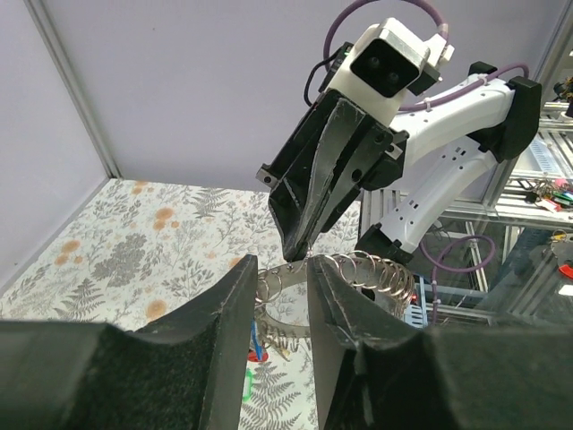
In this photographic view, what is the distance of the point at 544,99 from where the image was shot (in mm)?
661

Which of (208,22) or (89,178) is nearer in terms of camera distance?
(208,22)

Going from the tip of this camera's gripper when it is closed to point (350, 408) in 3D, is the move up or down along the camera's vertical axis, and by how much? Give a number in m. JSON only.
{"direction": "down", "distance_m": 0.016}

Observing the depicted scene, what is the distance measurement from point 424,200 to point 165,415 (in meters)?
0.553

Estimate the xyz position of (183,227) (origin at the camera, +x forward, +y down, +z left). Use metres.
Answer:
(0.829, 0.020, 0.251)

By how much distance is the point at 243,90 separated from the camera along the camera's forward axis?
78.7 centimetres

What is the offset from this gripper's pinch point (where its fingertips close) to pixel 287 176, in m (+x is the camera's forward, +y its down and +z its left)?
(0.128, -0.053, -0.003)

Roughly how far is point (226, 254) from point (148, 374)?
0.729 meters

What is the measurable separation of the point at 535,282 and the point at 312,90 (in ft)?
2.176

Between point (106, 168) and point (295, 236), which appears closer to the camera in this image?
point (295, 236)

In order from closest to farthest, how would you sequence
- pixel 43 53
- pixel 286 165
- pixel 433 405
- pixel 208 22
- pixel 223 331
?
pixel 433 405
pixel 223 331
pixel 286 165
pixel 208 22
pixel 43 53

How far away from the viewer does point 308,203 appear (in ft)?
0.774

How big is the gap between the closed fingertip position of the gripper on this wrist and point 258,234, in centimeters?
65.7

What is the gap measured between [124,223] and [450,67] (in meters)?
0.801

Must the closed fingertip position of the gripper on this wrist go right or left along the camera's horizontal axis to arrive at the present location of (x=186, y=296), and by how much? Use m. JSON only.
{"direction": "left", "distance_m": 0.197}

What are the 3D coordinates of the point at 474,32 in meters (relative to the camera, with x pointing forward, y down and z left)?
(0.622, -0.339, -0.337)

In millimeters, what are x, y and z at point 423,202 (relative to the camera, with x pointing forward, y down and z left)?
(548, -27, -214)

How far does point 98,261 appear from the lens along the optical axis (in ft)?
2.502

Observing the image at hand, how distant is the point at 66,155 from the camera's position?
2.851 ft

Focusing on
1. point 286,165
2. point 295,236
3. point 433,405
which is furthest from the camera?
point 286,165

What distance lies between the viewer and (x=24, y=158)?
0.759m

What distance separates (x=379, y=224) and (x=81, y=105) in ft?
2.619

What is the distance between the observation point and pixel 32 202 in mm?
789

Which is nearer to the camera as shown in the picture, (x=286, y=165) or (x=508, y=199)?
(x=286, y=165)

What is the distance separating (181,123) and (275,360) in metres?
0.617

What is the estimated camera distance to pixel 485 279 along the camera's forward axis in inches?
39.89

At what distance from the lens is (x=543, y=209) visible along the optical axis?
0.829 metres
